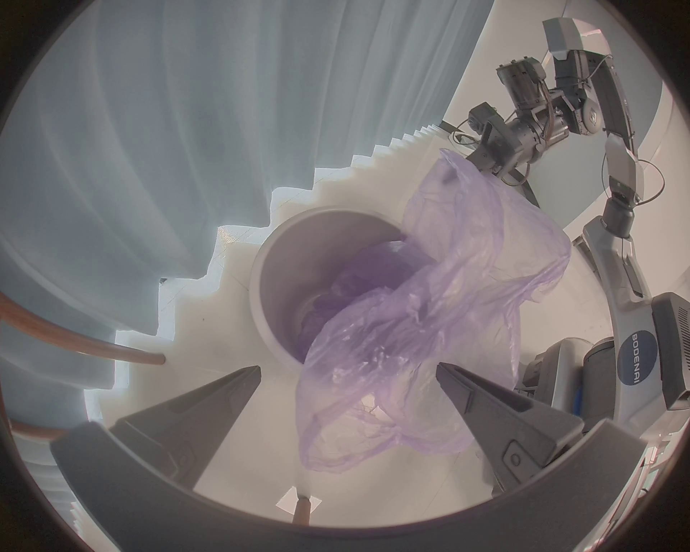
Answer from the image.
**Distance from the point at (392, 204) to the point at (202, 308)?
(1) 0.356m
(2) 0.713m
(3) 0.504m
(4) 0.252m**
2

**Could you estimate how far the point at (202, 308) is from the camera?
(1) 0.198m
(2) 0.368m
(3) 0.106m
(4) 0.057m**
2

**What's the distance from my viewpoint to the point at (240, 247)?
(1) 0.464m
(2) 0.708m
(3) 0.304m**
1

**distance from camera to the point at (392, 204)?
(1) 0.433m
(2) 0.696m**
2

